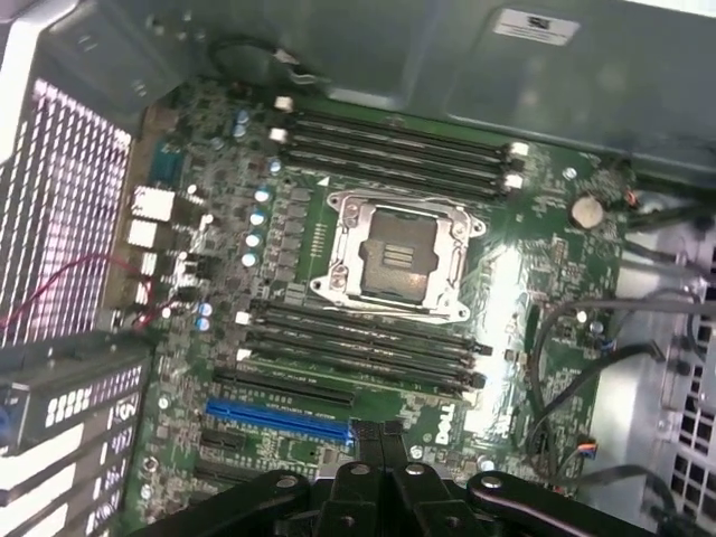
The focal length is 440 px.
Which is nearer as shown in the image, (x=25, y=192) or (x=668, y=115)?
(x=25, y=192)

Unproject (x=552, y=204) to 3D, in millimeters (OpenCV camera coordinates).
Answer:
(127, -45, 286)

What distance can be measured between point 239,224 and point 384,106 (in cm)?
12.0

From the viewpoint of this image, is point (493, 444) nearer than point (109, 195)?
No

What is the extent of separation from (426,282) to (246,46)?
0.17 metres

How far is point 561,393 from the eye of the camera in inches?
10.49

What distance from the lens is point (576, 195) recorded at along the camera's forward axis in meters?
0.29

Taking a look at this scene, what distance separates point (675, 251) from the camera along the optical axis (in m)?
0.30

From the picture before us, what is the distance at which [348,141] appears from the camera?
0.28 m

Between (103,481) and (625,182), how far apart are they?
0.37m

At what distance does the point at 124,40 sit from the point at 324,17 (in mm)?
88

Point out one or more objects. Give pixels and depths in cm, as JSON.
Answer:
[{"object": "socket", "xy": [395, 256], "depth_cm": 28.2}]

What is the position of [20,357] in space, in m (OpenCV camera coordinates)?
(-0.149, 0.037, 0.193)

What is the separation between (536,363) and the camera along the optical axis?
0.28 meters

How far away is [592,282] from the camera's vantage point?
0.29 meters

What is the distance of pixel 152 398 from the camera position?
28.4 centimetres

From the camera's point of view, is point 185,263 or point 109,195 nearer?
point 109,195

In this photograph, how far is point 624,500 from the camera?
0.960ft
